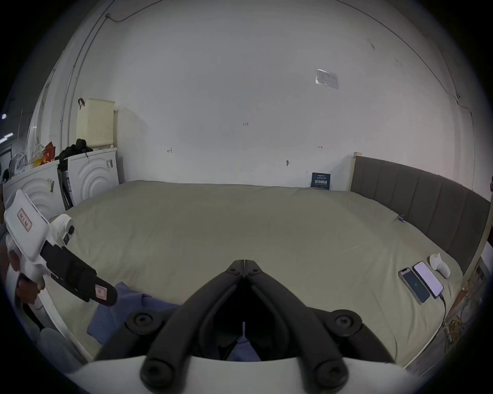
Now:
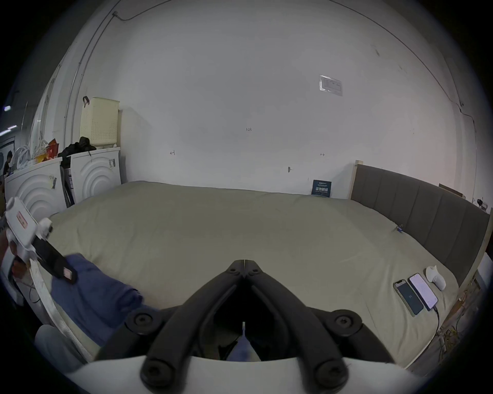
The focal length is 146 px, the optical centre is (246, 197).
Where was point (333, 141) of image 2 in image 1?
[331, 133]
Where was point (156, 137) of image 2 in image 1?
[153, 135]
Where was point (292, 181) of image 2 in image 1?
[291, 175]
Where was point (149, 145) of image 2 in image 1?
[145, 144]
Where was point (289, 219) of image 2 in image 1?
[290, 211]
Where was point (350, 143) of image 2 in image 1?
[348, 135]
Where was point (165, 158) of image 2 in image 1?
[162, 156]
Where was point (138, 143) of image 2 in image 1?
[134, 143]
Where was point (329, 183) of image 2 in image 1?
[328, 175]
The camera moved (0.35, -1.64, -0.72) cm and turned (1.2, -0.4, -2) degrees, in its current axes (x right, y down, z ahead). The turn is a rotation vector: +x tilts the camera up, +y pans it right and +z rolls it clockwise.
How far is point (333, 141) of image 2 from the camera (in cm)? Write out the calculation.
Same point in image 1: (331, 133)
Lens distortion: too large to triangulate
Depth ≈ 101.1 cm
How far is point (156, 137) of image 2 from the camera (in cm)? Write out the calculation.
Same point in image 1: (153, 135)
Lens distortion: too large to triangulate
Depth ≈ 107.4 cm
